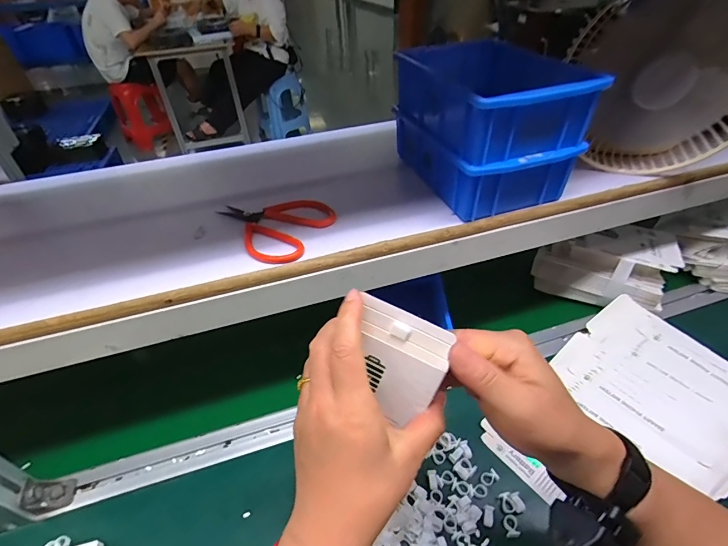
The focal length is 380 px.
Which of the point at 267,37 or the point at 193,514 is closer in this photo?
the point at 193,514

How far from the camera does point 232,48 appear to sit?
233.9 centimetres

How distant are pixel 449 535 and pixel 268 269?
1.030 ft

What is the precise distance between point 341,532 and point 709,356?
0.513 metres

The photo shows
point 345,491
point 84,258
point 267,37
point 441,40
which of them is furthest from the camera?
point 267,37

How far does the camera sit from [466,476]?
417 millimetres

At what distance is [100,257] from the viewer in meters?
0.389

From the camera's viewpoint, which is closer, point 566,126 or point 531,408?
point 531,408

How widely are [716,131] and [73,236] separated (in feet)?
2.365

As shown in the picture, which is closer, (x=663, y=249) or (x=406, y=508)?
(x=406, y=508)

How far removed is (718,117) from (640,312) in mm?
255

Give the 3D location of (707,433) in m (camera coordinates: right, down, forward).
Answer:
(0.359, 0.168, 0.403)

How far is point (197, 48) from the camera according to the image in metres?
2.315

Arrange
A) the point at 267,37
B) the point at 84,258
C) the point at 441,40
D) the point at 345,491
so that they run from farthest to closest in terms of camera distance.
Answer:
the point at 267,37, the point at 441,40, the point at 84,258, the point at 345,491

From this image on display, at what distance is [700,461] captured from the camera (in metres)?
0.384

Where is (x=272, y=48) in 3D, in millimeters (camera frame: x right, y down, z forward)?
(-579, -1418, 2432)

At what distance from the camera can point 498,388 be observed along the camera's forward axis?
0.233 metres

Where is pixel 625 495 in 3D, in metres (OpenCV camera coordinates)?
(0.176, 0.149, 0.258)

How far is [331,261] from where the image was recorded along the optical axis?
14.44 inches

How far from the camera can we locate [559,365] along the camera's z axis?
0.488m

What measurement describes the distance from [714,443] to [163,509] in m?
0.583

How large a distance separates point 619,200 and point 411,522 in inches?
16.20

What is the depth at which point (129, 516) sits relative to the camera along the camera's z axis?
1.347 ft
